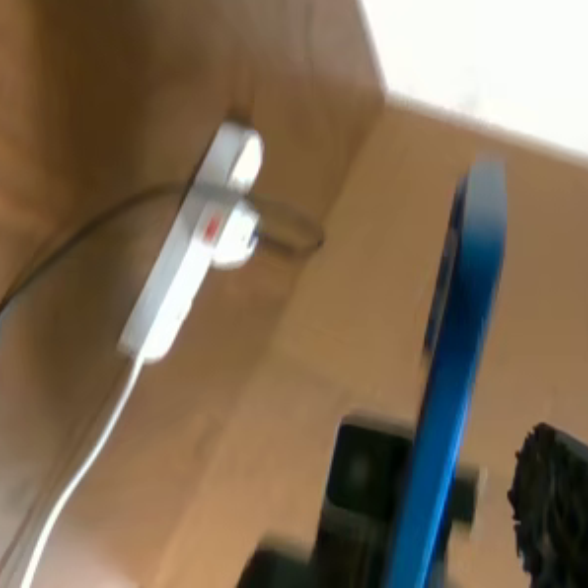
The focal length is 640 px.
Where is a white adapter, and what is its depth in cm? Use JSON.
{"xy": [212, 239], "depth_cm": 50.3}
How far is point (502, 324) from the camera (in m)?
0.823
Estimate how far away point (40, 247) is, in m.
0.398
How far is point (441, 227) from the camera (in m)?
0.881
